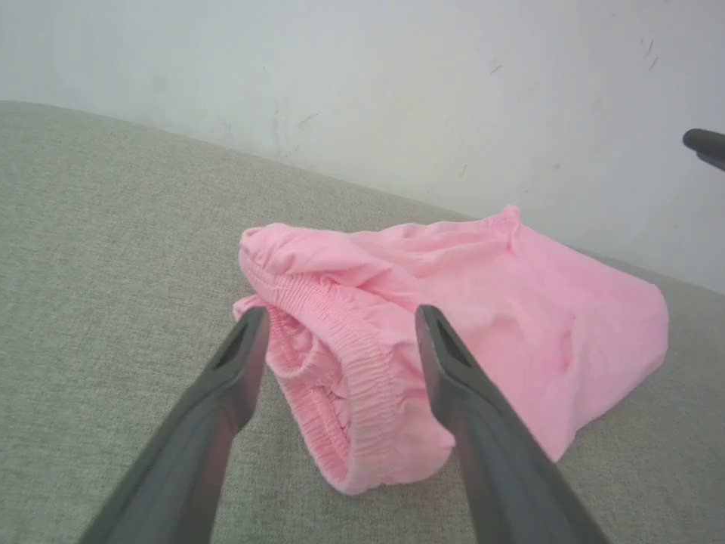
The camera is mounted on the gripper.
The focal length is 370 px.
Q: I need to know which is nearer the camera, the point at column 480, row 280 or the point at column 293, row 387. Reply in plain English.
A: The point at column 293, row 387 is closer to the camera.
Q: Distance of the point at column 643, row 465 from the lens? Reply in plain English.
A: 21.8 cm.
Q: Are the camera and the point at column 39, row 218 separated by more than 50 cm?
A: No.
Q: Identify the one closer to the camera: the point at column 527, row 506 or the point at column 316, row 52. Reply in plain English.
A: Pretty sure it's the point at column 527, row 506.
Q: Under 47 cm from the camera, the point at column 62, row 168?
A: Yes.
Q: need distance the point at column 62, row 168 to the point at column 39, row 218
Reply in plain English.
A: Roughly 6.4 cm.
